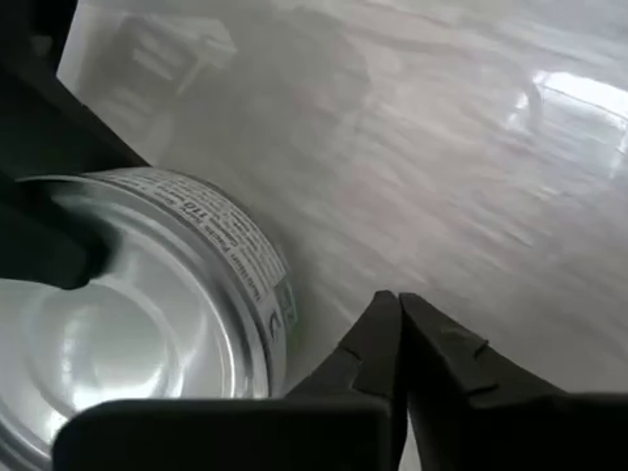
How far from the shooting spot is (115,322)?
4.48 inches

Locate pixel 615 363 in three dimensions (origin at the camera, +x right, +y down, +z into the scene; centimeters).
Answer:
(6.3, 2.7, 8.1)

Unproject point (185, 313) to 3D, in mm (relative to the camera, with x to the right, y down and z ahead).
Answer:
(-31, 19, 107)

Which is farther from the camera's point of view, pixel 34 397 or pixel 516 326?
pixel 34 397

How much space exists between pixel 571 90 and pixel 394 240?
0.174 ft

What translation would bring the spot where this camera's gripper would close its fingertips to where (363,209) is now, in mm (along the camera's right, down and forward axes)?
(-9, -26, 7)

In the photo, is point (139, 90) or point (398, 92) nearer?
point (398, 92)

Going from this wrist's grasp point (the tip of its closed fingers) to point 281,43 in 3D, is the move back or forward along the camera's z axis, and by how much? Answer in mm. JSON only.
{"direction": "forward", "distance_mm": 23}

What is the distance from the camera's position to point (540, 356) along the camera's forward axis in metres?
0.089

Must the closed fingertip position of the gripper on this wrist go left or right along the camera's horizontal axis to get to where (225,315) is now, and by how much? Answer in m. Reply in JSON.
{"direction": "left", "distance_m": 0.043}

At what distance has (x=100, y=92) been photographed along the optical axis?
0.181 meters

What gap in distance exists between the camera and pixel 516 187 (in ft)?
0.303

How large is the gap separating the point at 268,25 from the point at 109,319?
0.097 m

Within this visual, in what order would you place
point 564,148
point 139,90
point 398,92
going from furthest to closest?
point 139,90 → point 398,92 → point 564,148

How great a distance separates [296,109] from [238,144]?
24mm

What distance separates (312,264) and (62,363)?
7.1cm

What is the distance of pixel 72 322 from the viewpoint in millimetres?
116

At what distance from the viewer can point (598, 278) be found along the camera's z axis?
3.26 inches

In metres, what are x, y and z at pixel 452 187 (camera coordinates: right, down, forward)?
(0.034, -0.012, 0.101)

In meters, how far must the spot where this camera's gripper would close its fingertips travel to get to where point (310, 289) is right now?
0.028

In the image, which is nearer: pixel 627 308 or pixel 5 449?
pixel 627 308

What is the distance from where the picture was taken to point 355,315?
11.5 centimetres

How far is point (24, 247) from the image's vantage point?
0.337ft

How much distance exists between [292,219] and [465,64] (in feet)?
0.207

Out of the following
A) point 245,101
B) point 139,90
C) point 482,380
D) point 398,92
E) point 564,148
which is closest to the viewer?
point 482,380

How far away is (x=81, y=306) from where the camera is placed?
0.377 ft

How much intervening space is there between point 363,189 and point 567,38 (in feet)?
0.193
